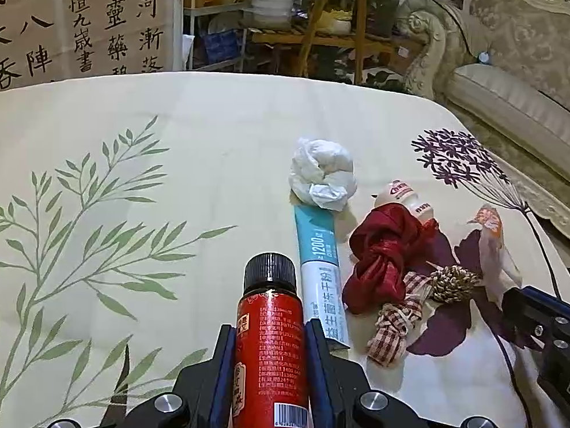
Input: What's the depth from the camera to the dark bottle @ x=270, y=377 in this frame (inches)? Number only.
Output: 3.8
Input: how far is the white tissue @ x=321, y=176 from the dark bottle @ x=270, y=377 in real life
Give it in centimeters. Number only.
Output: 13.5
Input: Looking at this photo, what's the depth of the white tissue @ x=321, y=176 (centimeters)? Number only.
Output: 20.1
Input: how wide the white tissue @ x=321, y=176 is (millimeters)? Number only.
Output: 39
